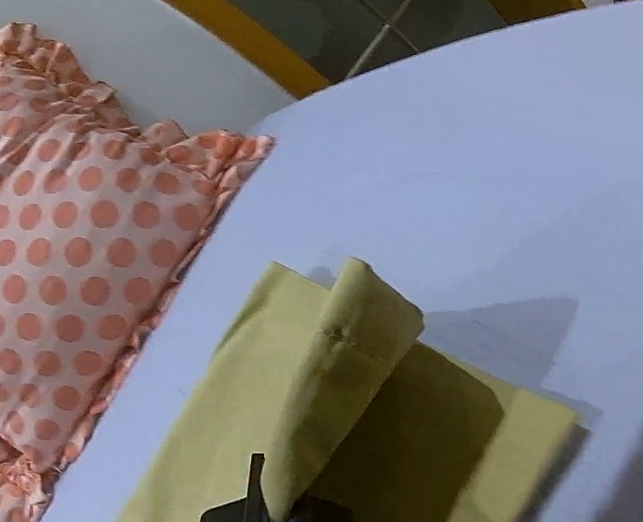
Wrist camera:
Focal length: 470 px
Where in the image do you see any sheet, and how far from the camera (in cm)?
(542, 162), 18.0 cm
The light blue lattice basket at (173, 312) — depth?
I don't see the light blue lattice basket anywhere in the frame.
